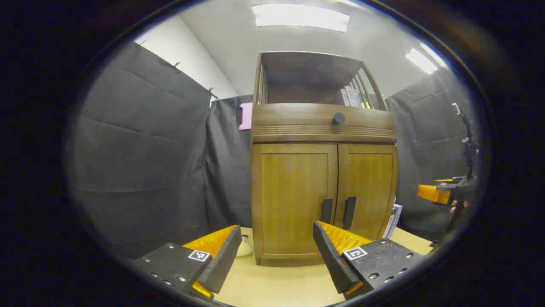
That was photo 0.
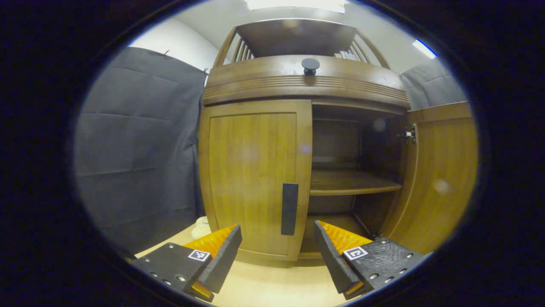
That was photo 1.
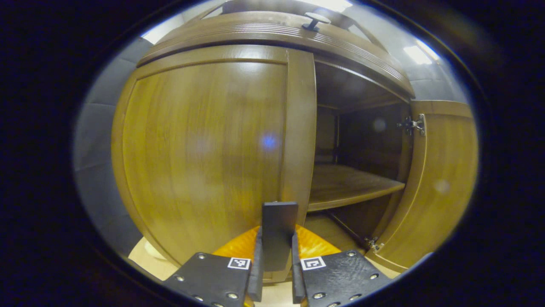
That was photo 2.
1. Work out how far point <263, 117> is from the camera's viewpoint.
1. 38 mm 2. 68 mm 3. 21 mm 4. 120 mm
4
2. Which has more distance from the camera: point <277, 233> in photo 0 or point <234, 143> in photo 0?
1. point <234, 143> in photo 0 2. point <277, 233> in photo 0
1
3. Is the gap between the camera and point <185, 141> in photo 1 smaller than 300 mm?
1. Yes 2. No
2
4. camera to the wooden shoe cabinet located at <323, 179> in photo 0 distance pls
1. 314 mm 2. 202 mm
1
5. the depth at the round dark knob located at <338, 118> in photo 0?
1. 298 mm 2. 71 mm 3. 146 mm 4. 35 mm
1
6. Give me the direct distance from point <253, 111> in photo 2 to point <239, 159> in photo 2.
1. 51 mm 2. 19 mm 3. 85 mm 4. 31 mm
1
